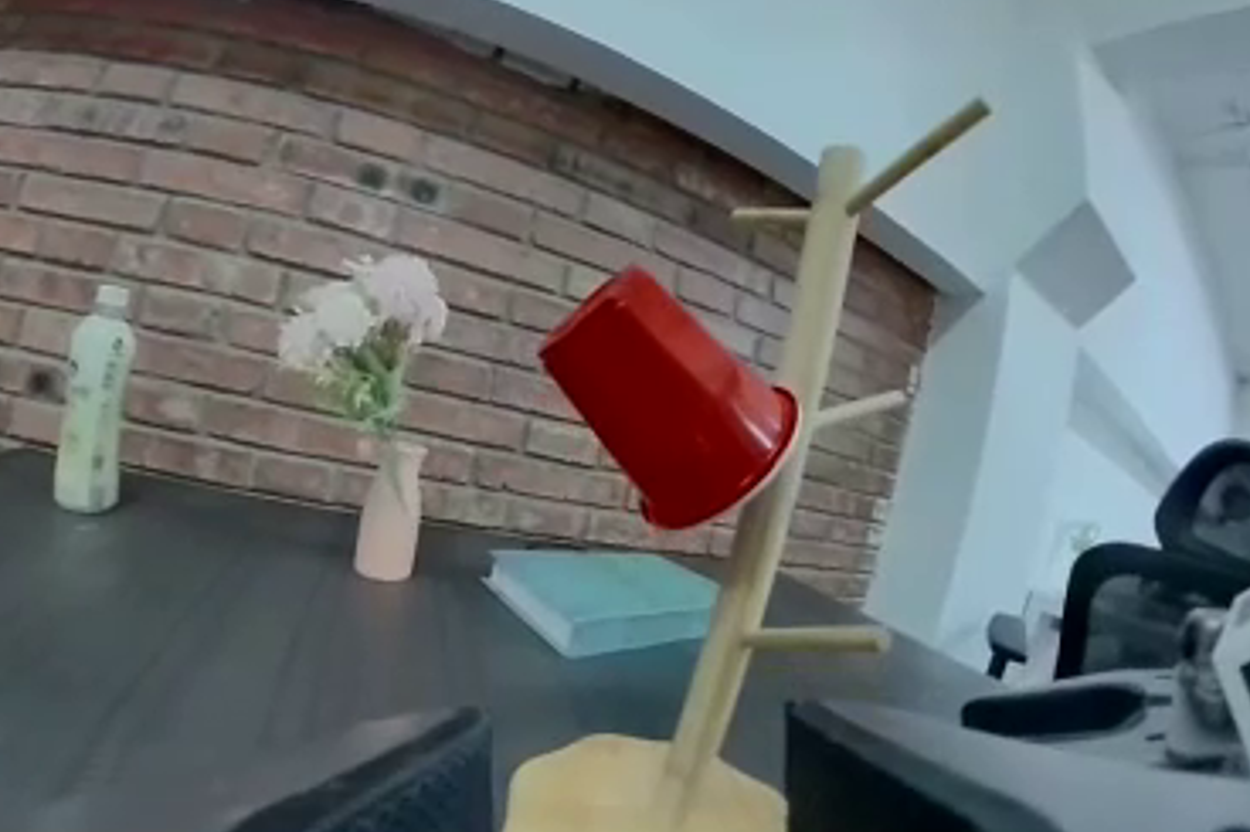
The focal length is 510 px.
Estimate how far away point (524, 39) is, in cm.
56.8
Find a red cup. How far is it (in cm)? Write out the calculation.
Pixel: (677, 409)
Opposite edges: (574, 311), (755, 491)
Apparent size = √((755 − 574)² + (491 − 311)²) = 255 px
Actual size ≈ 8.1 cm
Depth = focal length × actual size / apparent size = 510 × 8.1 / 255 = 16.2 cm
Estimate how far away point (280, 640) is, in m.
0.302
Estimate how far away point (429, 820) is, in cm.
7.9
